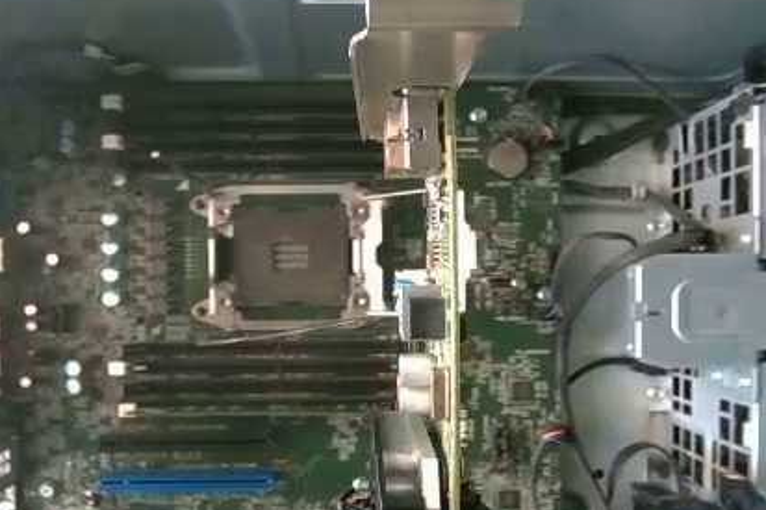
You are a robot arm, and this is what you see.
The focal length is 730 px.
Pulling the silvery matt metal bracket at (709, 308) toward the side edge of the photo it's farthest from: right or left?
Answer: left
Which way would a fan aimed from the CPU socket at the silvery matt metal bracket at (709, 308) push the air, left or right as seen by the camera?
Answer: right
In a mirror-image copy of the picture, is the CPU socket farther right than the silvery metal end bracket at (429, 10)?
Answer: yes
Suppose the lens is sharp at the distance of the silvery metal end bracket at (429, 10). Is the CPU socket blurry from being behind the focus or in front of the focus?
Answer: behind the focus
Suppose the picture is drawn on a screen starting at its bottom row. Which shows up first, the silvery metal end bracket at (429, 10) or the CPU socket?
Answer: the CPU socket
